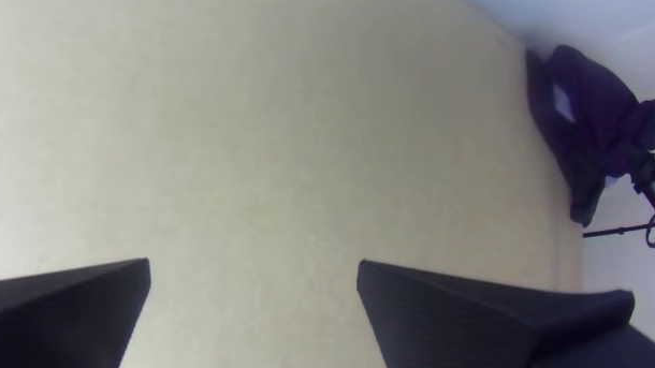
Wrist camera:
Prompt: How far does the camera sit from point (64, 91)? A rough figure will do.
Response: 0.18 m

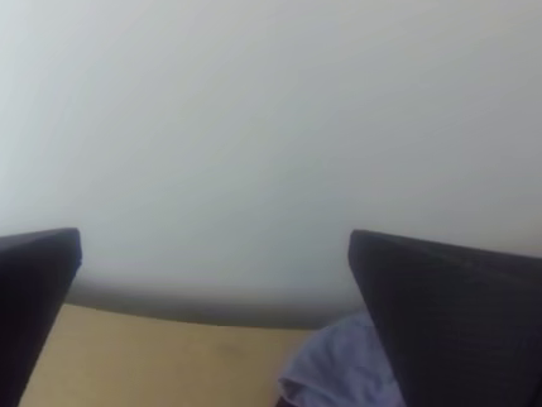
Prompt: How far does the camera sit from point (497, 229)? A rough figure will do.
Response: 0.61 m

